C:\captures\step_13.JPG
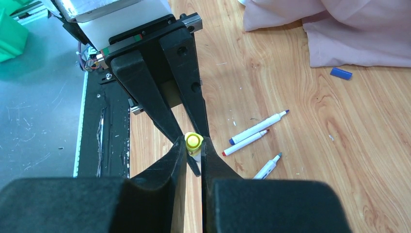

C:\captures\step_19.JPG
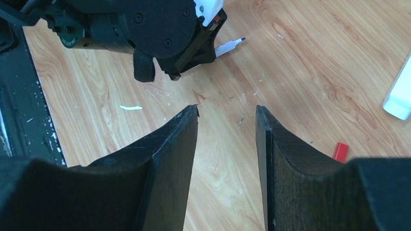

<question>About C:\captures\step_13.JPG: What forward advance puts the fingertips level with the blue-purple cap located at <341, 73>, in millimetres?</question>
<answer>193 mm</answer>
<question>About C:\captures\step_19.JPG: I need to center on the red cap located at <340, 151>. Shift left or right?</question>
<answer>right</answer>
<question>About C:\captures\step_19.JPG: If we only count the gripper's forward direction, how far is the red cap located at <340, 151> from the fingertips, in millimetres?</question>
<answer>65 mm</answer>
